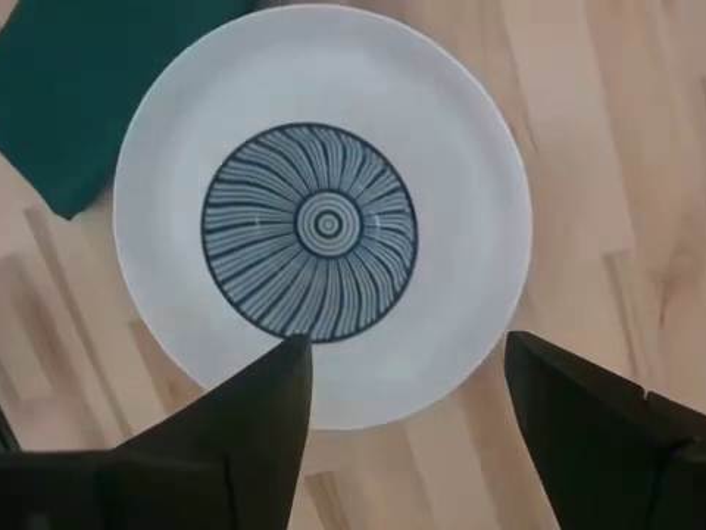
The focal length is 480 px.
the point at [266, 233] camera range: 29.2cm.
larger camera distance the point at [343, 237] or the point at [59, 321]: The point at [59, 321].
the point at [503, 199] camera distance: 28.4cm.
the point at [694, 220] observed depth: 28.2cm.
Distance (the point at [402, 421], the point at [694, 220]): 23.0cm.
